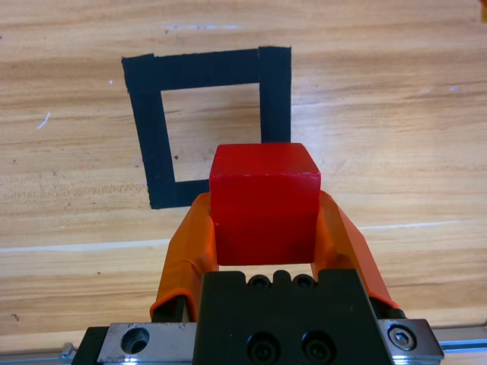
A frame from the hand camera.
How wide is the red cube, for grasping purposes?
0.039 meters.

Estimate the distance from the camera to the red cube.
0.105 meters.

